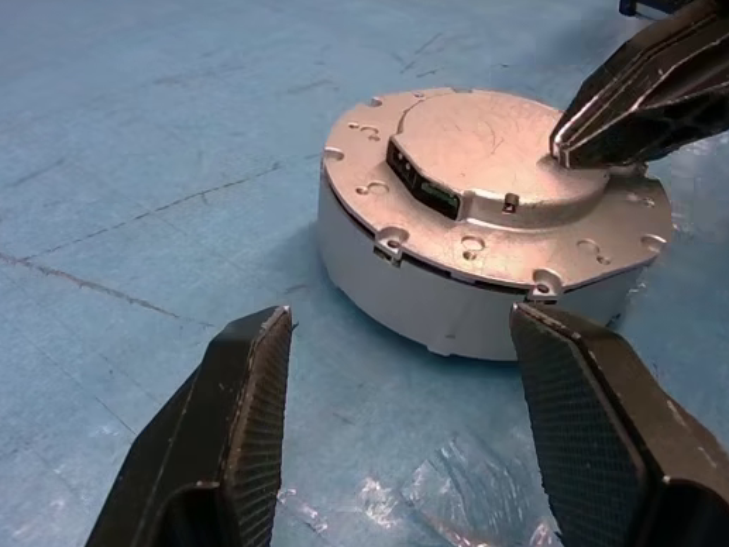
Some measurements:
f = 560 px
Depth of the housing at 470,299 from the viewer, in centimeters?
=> It's 12.5 cm away.
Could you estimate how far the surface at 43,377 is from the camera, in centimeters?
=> The surface at 43,377 sits about 12.7 cm away.
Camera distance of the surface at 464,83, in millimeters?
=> The camera is 291 mm from the surface at 464,83.
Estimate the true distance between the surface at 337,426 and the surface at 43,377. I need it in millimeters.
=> It comes to 69 mm.
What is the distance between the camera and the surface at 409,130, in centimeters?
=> 15.0 cm from the camera.
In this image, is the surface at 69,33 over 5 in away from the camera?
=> Yes
